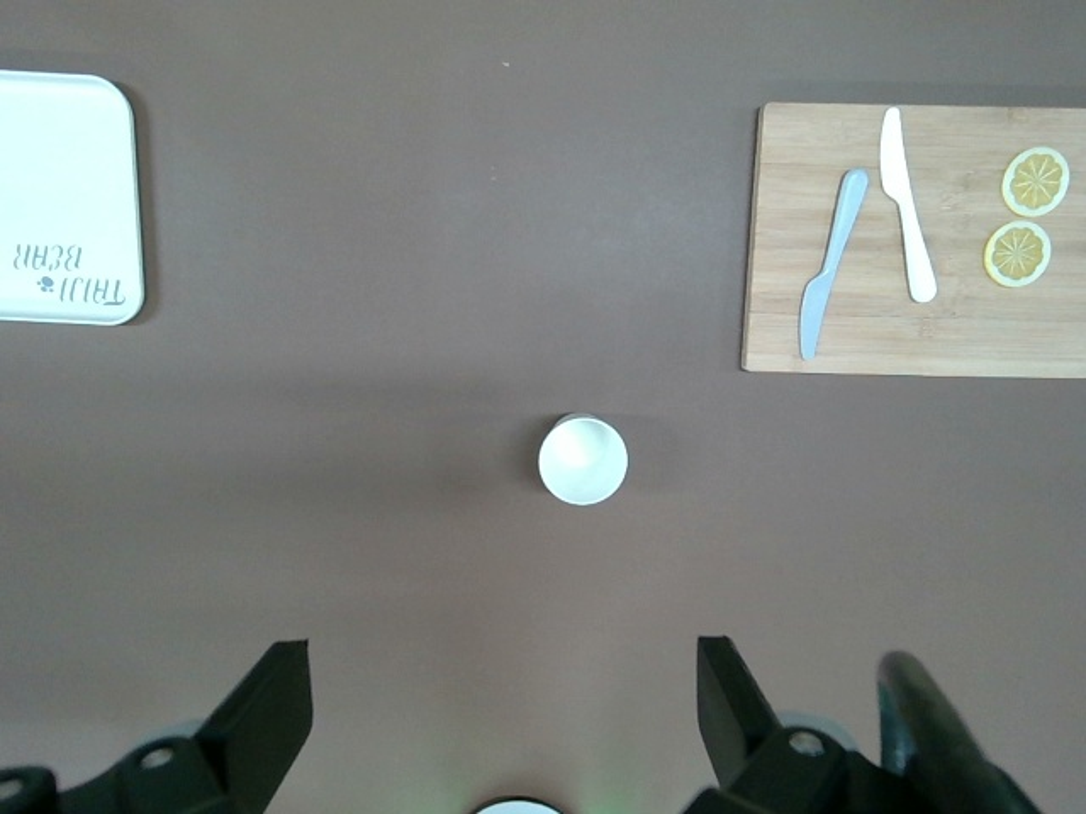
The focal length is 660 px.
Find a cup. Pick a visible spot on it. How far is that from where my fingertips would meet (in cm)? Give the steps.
Where the fingertips would meet: at (503, 648), depth ≈ 16.4 cm
Cup: at (582, 453), depth ≈ 60.1 cm
Ahead = object depth − fingertip depth = 60.1 − 16.4 = 43.7 cm
Right of the fingertips ≈ 4.4 cm
Down from the fingertips ≈ -1.9 cm
Total distance = √(ahead² + right² + down²) = √(43.7² + 4.4² + (-1.9)²) = 44.0 cm
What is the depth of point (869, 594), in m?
0.668
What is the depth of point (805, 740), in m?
0.103
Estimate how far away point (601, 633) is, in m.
0.680
